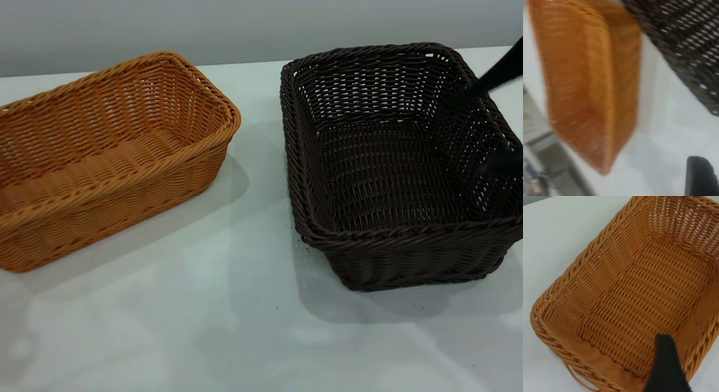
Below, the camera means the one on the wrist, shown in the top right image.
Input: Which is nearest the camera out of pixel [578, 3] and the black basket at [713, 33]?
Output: the black basket at [713, 33]
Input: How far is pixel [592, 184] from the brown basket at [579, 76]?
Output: 34.5 centimetres
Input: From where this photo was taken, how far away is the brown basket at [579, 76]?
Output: 52.8 centimetres
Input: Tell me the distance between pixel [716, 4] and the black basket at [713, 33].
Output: 3.4 centimetres
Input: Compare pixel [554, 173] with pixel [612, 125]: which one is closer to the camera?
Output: pixel [612, 125]
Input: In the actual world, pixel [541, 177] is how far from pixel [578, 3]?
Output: 140.8 centimetres
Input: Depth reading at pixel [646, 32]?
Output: 25.5 centimetres
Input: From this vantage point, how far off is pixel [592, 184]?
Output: 75.5 centimetres
